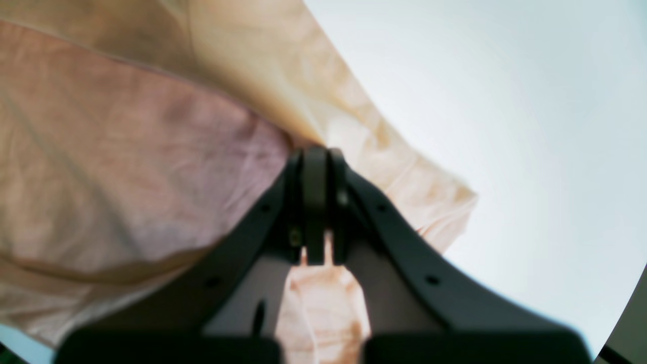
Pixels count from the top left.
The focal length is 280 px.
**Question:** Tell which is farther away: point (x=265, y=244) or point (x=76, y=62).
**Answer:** Point (x=76, y=62).

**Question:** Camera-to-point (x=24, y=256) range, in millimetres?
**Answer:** Around 182 mm.

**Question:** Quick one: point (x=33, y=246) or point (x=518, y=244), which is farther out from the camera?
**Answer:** Point (x=518, y=244).

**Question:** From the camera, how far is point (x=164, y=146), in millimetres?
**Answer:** Around 184 mm.

